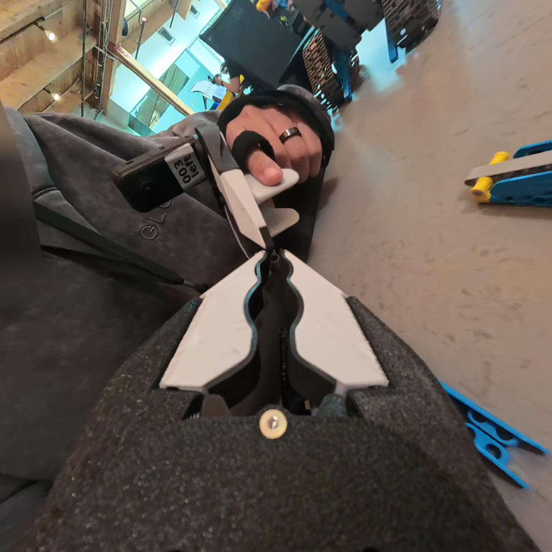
Give the range difference of the black strap @ (253, 141) relative to the grey table @ (418, 268). Reply in plain English.

Roughly 2.7 centimeters farther from the camera.

Is the spot at (85, 454) more than 10 centimeters from where the picture was taken?

No

depth of the tracked build @ (343, 51)
Reply in plain English.

32.9 centimeters, roughly.

